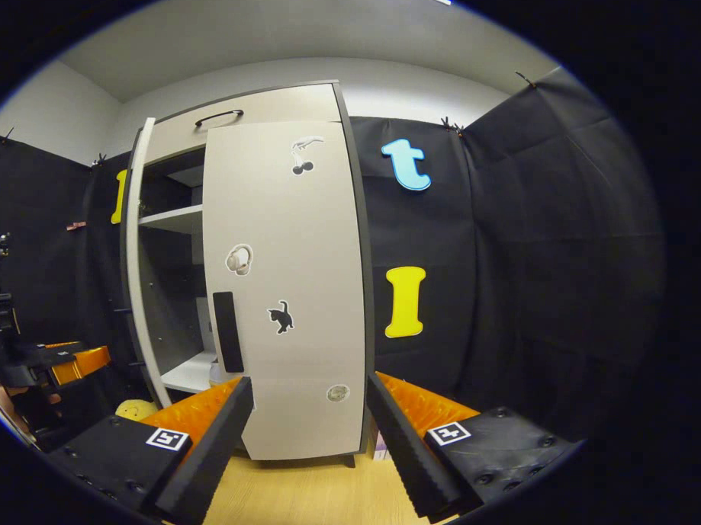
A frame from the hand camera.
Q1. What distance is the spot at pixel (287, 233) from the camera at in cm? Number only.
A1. 39.8

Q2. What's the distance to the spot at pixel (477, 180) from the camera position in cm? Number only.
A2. 98.3

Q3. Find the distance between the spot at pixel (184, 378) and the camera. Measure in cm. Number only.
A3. 43.3

